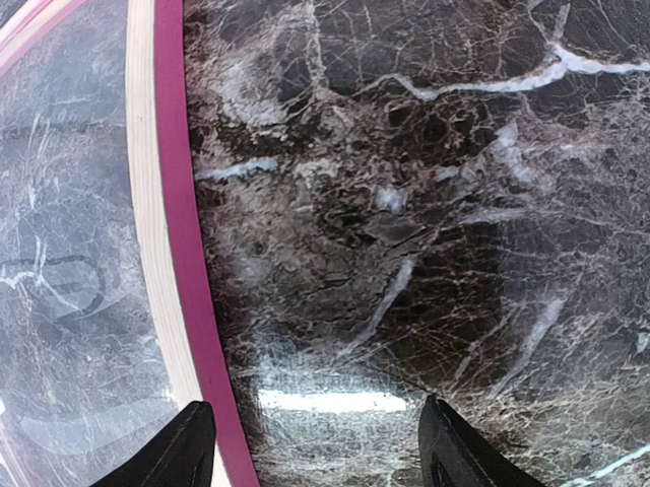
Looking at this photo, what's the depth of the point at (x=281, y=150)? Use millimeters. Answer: The depth is 114 mm.
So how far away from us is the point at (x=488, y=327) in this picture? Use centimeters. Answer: About 10.2 cm from the camera.
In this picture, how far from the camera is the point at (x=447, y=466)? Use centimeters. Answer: It's 7.3 cm away.
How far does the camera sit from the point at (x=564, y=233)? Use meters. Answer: It's roughly 0.092 m from the lens.
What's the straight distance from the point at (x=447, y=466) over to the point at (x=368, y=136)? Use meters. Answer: Estimated: 0.099 m.
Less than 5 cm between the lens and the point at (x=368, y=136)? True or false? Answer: false
